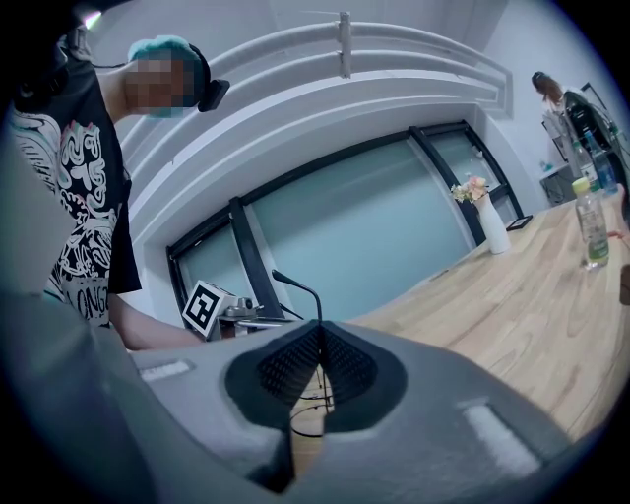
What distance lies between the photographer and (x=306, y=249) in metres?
1.08

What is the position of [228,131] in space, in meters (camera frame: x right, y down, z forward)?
(-0.583, -0.774, 0.745)

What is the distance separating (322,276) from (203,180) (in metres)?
1.10

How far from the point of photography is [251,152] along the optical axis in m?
0.83

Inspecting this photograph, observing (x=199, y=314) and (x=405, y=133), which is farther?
(x=405, y=133)

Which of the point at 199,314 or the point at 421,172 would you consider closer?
the point at 199,314

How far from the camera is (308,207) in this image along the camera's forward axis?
1.11m

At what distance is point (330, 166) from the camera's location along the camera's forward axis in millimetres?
1130

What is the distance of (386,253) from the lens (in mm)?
1009

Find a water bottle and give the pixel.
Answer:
(591, 222)

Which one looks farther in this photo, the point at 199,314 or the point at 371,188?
the point at 371,188

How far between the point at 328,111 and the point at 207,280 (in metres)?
1.68

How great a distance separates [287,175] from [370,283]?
102.4 centimetres

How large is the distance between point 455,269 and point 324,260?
78.0 cm

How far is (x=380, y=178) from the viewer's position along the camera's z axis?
3.519 ft

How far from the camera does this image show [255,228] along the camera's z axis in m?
1.14

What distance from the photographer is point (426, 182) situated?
3.361 ft

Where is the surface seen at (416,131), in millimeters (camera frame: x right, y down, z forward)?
(890, -1054, 981)
